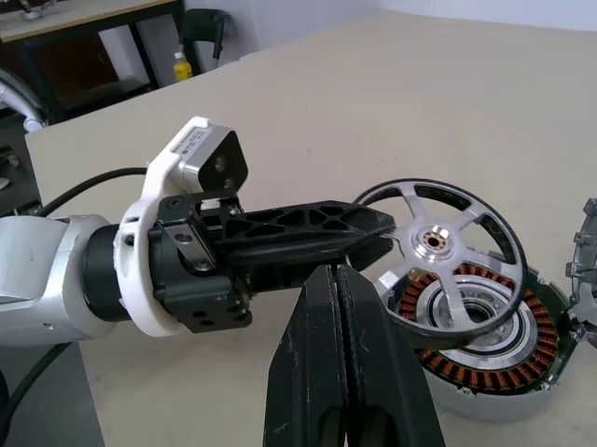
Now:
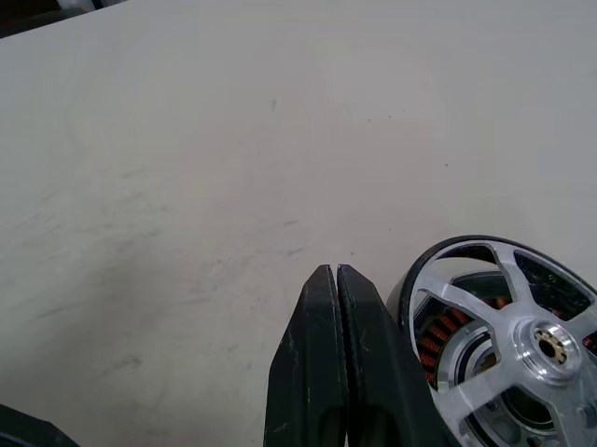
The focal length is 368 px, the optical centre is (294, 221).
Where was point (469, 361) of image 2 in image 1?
[434, 303]
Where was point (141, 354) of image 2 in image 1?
hidden
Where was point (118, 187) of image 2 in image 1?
hidden
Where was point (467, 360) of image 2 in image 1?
[433, 302]
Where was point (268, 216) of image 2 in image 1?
hidden
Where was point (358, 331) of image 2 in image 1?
on the gripper
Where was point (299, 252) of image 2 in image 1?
hidden
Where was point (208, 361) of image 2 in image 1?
[269, 314]
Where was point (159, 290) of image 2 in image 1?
hidden
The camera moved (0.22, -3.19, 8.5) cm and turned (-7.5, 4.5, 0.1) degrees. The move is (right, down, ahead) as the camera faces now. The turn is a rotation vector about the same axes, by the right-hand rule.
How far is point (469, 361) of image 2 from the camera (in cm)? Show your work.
Same point in image 1: (434, 303)
Lens distortion: small
Without the rotation = (434, 303) rotated by (7.5, -4.5, -0.1) degrees = (399, 252)
Disparity in y = 252 - 361 = -109 px
Pixels from centre = 252 - 221 = 31 px
Depth = (focal length * move down - pixels from centre * move ahead) / disparity = (368 * (-3.19) - 31 * 8.5) / (-109) = (-1173.92 - 263.5) / (-109) = -1437.42 / (-109) = 13.2 cm
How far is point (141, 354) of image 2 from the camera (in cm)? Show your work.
Same point in image 1: hidden, so can't triangulate
Depth ≈ 16.4 cm
